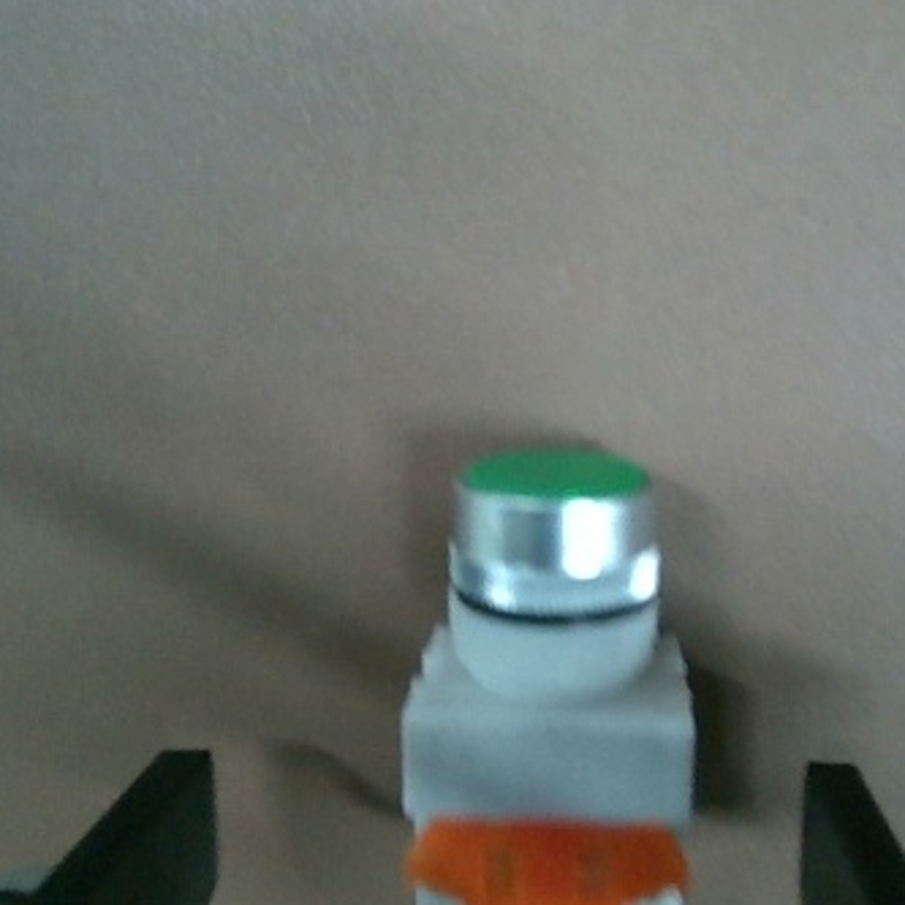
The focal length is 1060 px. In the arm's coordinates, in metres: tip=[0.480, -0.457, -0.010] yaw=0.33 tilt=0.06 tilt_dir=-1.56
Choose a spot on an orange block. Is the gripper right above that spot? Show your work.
Orange block: at (544, 705)
Where the gripper would land: (510, 828)
Error right in the picture ≈ 0.008 m
Error up in the picture ≈ 0.034 m
Picture right, in the arm's axes = (cos(yaw), sin(yaw)) = (cos(0.33), sin(0.33)) = (0.946, 0.324)
Picture up, in the arm's axes = (-sin(yaw), cos(yaw)) = (-0.324, 0.946)
Move = error right · picture right + error up · picture up = 0.008 · (0.946, 0.324) + 0.034 · (-0.324, 0.946) = (-0.003, 0.035) m
Target = tip + move = (0.480, -0.457) + (-0.003, 0.035) = (0.477, -0.422) m
Length of the move = √((-0.003)² + 0.035²) = 0.035 m
Lined up (within 0.02 m)? 0.035 ≥ 0.02, so no
